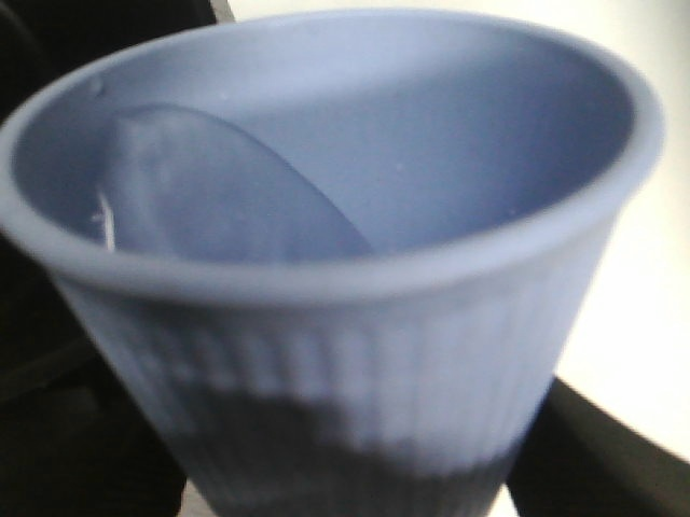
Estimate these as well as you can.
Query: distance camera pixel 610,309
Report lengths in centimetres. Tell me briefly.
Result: Somewhere near 34.2 centimeters.
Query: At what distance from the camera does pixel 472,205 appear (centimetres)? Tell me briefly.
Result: Looks like 11.0 centimeters.
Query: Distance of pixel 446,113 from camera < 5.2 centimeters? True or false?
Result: false
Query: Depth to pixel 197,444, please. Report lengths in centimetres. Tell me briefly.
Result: Depth: 7.0 centimeters.
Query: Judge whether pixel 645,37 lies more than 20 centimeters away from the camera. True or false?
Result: true
